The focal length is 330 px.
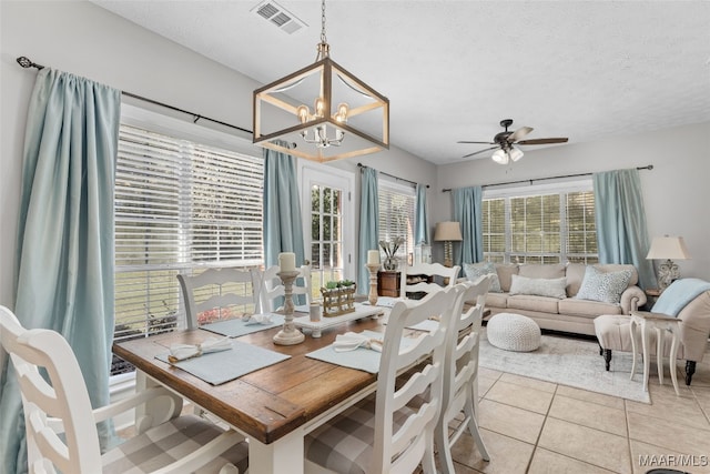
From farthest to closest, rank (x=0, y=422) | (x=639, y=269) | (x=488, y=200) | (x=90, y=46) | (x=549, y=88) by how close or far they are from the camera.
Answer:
1. (x=488, y=200)
2. (x=639, y=269)
3. (x=549, y=88)
4. (x=90, y=46)
5. (x=0, y=422)

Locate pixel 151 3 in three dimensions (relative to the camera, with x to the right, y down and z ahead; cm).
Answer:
(-131, -150, 210)

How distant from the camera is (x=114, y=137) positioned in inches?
83.5

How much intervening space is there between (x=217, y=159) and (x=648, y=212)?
18.0 ft

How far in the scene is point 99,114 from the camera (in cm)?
203

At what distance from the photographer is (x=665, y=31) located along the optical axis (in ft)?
7.75

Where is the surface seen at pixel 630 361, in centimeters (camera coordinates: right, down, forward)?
(280, 126, 332)

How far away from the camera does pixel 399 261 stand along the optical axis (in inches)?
201

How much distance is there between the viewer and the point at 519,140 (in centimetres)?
377

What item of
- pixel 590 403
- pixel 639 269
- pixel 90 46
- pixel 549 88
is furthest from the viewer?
pixel 639 269

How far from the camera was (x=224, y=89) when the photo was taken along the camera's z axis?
9.36ft

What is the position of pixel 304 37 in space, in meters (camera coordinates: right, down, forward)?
(-0.37, -1.46, 2.40)

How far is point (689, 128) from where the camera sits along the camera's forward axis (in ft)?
13.8

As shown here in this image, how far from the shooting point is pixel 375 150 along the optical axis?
1.93m

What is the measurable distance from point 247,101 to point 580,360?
419 cm

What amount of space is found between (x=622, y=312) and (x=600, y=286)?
0.36 m

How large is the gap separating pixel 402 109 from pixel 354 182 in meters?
1.09

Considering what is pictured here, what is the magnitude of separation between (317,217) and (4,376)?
8.85 feet

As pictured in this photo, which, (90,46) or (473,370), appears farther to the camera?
(90,46)

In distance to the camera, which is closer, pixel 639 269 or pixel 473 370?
pixel 473 370

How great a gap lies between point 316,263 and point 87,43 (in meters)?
2.63

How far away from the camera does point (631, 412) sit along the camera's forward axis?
2.35 m
